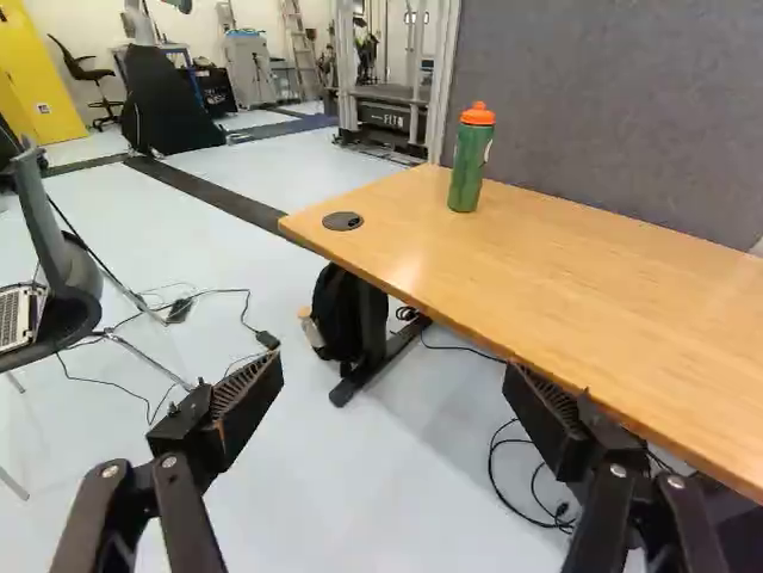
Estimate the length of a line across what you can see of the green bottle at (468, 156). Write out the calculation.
Actual span ~ 7.2 cm
Endpoints: (454, 154), (487, 159)
Span in the image = sqrt((487 - 454)**2 + (159 - 154)**2) = 33 px
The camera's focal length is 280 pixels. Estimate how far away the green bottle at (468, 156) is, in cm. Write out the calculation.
Depth = focal length * actual span / span in the image = 280 * 7.2 / 33 = 61.1 cm
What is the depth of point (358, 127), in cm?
312.4
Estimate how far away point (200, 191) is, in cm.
244.1
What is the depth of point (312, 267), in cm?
168.1
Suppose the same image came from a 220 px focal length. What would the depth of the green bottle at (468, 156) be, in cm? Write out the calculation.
Depth = focal length * actual span / span in the image = 220 * 7.2 / 33 = 48.0 cm
